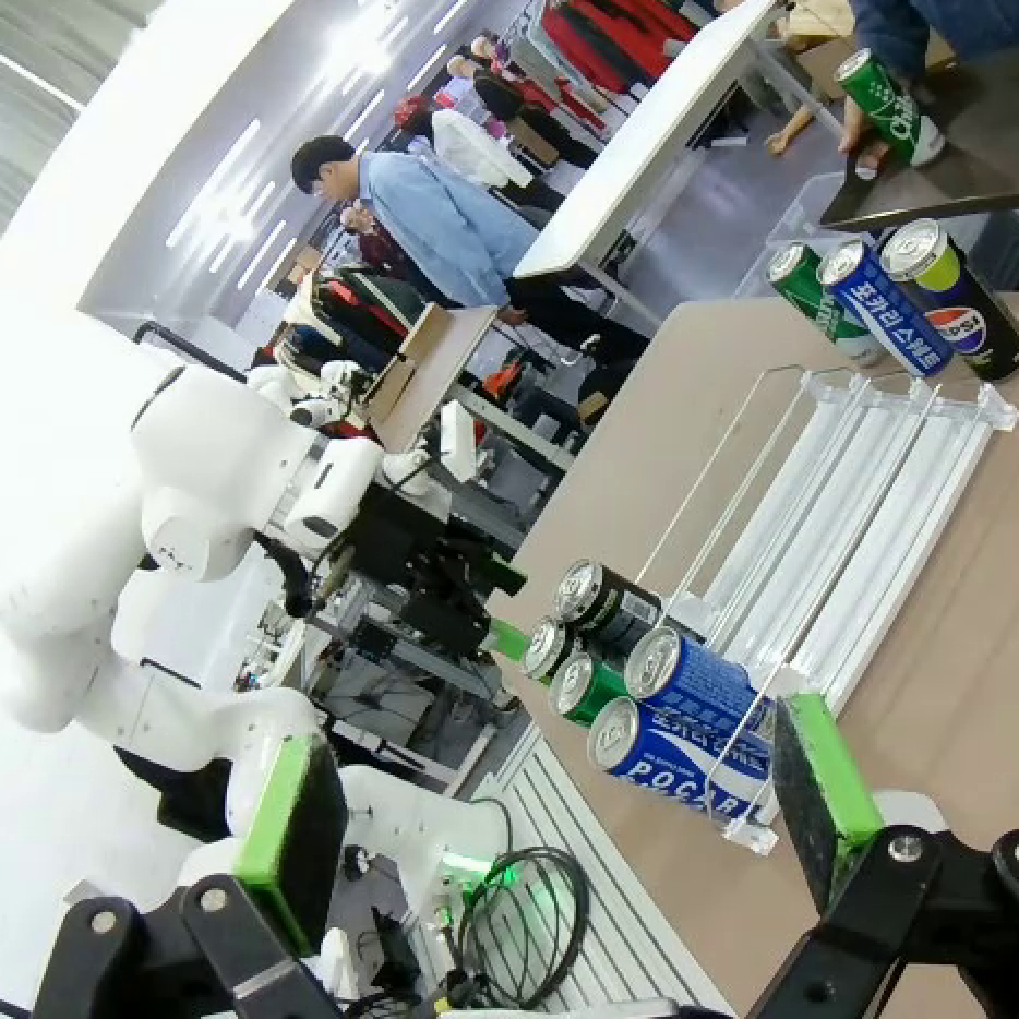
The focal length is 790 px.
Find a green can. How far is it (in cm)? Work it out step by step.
Pixel: (583, 686)
Edges: (554, 710), (610, 668)
Span in the image = sqrt((610 - 554)^2 + (710 - 668)^2) = 70 px
True span: about 5.3 cm
Distance from the camera = focal length * true span / span in the image = 790 * 5.3 / 70 = 59.8 cm
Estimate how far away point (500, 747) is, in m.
2.800
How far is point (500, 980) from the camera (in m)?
0.881
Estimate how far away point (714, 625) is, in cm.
70.7
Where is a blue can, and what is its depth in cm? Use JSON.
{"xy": [852, 276], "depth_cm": 58.4}
